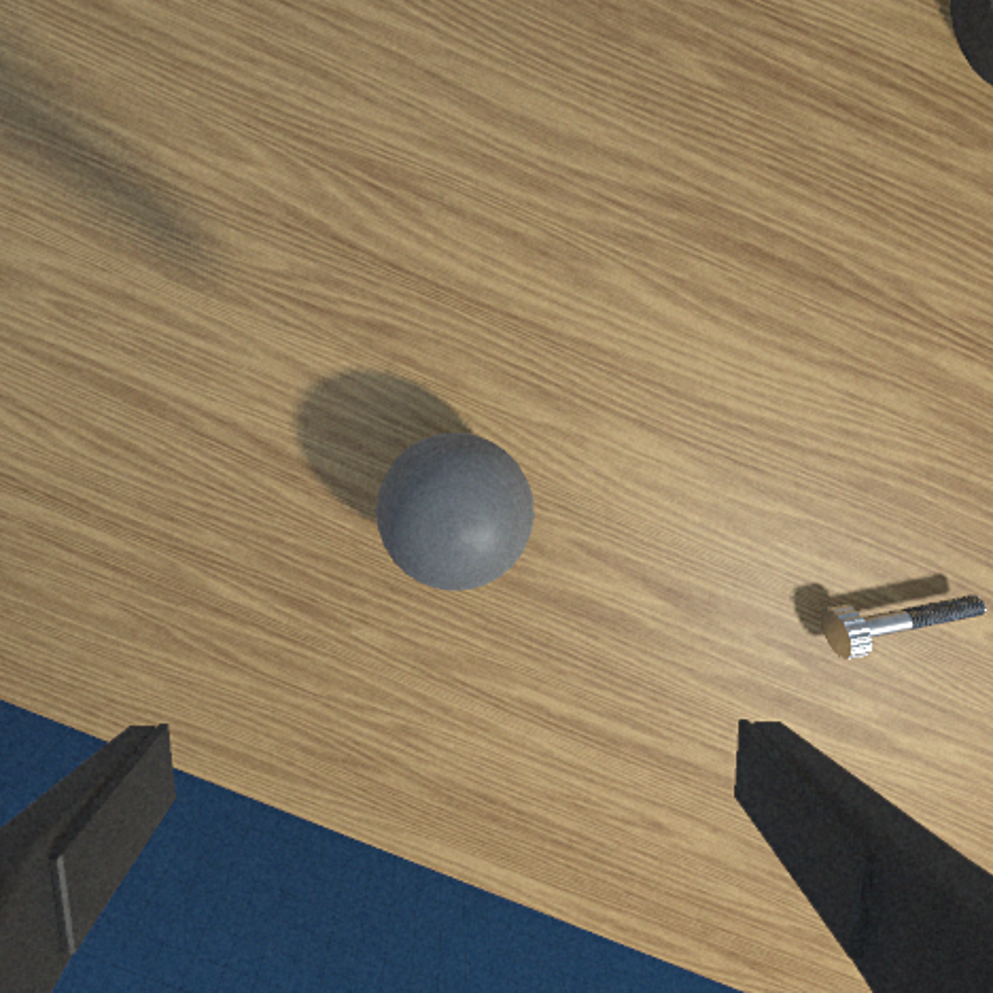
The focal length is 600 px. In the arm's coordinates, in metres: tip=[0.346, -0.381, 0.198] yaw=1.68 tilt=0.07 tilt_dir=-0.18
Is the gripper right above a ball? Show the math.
Ball: pixel (455, 512)
Where the gripper would land: (451, 555)
Gap right in the image ≈ 0.002 m
Gap up in the image ≈ 0.017 m
Image right, in the arm's axes = (cos(yaw), sin(yaw)) = (cos(1.68), sin(1.68)) = (-0.109, 0.994)
Image up, in the arm's axes = (-sin(yaw), cos(yaw)) = (-0.994, -0.109)
Move = gap right × image right + gap up × image up = 0.002 × (-0.109, 0.994) + 0.017 × (-0.994, -0.109) = (-0.017, 0.000) m
New position = tip + move = (0.346, -0.381) + (-0.017, 0.000) = (0.329, -0.381) m
Distance to move = √((-0.017)² + 0.000²) = 0.017 m
Lined up (within 0.02 m)? 0.017 < 0.02, so yes
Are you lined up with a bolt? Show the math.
Bolt: pixel (860, 631)
Where the gripper would land: (451, 555)
Gap right in the image ≈ 0.183 m
Gap up in the image ≈ -0.053 m
Image right, in the arm's axes = (cos(yaw), sin(yaw)) = (cos(1.68), sin(1.68)) = (-0.109, 0.994)
Image up, in the arm's axes = (-sin(yaw), cos(yaw)) = (-0.994, -0.109)
Move = gap right × image right + gap up × image up = 0.183 × (-0.109, 0.994) + (-0.053) × (-0.994, -0.109) = (0.033, 0.188) m
New position = tip + move = (0.346, -0.381) + (0.033, 0.188) = (0.379, -0.193) m
Distance to move = √(0.033² + 0.188²) = 0.191 m
Lined up (within 0.02 m)? 0.191 ≥ 0.02, so no
